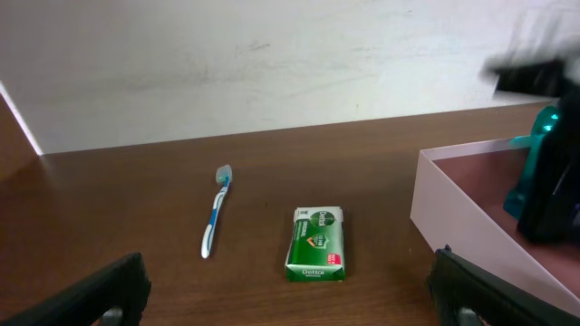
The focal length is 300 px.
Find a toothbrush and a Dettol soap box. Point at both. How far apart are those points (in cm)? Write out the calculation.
Toothbrush: at (224, 177), depth ≈ 46.0 cm
Dettol soap box: at (314, 259), depth ≈ 28.0 cm
Offset in the image plane ≈ 14.5 cm
Depth offset = 46.0 − 28.0 = 18.0 cm
Total distance = √(offset in the image plane² + depth offset²) = √(14.5² + 18.0²) = 23.1 cm
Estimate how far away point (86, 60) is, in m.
0.555
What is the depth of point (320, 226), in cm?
31.3
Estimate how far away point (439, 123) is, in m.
0.576
